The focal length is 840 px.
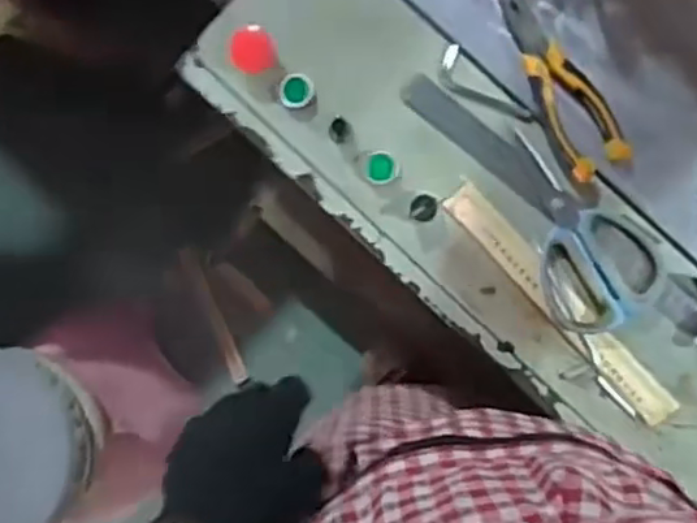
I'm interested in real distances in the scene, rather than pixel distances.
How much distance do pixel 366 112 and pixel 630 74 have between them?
0.726 feet

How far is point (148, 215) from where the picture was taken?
4.724ft

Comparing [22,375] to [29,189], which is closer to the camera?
[22,375]

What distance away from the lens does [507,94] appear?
27.36 inches

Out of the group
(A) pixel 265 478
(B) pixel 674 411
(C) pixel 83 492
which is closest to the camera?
(A) pixel 265 478

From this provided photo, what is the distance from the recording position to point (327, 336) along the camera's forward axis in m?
1.351

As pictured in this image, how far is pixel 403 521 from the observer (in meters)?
0.459

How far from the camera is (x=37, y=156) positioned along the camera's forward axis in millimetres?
1334

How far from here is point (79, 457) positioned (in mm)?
1116

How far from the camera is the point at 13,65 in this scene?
122.9cm

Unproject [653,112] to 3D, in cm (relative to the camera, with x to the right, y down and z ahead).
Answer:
(25.1, -12.2, 68.1)

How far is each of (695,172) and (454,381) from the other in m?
0.595

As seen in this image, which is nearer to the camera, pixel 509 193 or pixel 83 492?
pixel 509 193

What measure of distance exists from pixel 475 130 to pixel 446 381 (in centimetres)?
58.5

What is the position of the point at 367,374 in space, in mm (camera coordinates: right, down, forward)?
(31, 181, 1352)

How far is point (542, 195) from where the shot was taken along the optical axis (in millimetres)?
694

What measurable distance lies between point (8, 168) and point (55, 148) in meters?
0.077

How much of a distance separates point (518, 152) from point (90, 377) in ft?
2.774

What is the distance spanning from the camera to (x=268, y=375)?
1.365 metres

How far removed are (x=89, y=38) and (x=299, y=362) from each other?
1.907ft

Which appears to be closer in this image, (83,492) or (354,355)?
(83,492)

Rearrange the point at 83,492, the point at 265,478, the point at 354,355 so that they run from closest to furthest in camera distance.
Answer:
the point at 265,478, the point at 83,492, the point at 354,355

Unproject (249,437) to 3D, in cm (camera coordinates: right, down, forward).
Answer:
(-6.1, 10.9, 51.9)
